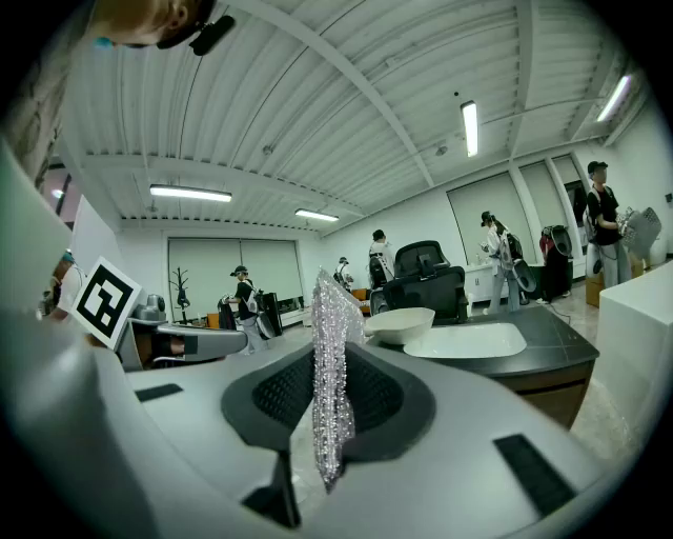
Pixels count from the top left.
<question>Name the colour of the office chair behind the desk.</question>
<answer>The office chair is black.</answer>
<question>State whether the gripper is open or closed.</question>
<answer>Closed on an object.</answer>
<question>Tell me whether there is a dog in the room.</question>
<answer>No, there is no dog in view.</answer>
<question>Which object has the greater depth, the spot seen at (x=398, y=324) or the scrubber seen at (x=334, y=315)? Use a full sentence.</question>
<answer>Comparing how far the spot seen at (x=398, y=324) and the scrubber seen at (x=334, y=315) are from the camera, the farther is the spot seen at (x=398, y=324).</answer>
